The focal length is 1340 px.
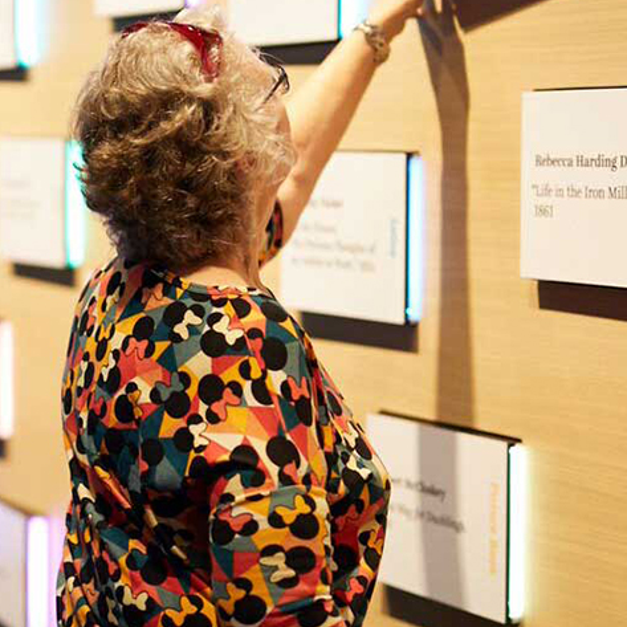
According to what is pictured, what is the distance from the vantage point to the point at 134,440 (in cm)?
154

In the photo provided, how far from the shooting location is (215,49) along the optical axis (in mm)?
1569

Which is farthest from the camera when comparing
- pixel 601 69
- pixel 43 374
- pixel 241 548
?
pixel 43 374

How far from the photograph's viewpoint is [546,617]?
2.10 meters

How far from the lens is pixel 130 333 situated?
1.56 m

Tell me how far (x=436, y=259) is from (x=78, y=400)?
80cm

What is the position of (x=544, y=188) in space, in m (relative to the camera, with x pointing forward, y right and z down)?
(2.01, 0.35, -0.19)

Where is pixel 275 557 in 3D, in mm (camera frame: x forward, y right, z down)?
(1433, -41, 259)

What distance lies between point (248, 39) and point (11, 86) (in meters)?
1.00

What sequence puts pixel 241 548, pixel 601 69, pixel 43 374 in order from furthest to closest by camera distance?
1. pixel 43 374
2. pixel 601 69
3. pixel 241 548

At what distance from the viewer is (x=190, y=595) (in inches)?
60.8

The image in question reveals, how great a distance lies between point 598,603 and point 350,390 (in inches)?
25.1

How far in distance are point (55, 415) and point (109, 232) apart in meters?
1.71

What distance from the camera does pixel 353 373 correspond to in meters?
2.45

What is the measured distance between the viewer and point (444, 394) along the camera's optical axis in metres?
2.26

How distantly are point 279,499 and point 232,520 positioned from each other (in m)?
0.05

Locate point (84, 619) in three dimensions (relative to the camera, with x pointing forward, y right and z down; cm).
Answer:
(168, -29, 38)

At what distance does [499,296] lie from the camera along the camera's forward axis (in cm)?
214

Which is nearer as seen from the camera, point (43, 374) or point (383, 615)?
point (383, 615)

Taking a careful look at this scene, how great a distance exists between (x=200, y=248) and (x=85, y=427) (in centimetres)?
27

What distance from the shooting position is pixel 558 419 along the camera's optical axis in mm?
2055

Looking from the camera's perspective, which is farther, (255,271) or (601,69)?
(601,69)
